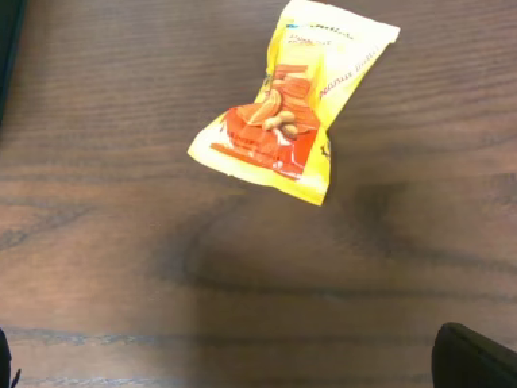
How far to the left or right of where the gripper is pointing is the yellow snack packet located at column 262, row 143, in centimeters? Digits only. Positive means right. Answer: +2.1
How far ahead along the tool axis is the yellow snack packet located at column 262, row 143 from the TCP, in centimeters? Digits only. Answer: 11.7
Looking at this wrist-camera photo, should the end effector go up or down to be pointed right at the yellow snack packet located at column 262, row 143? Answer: up
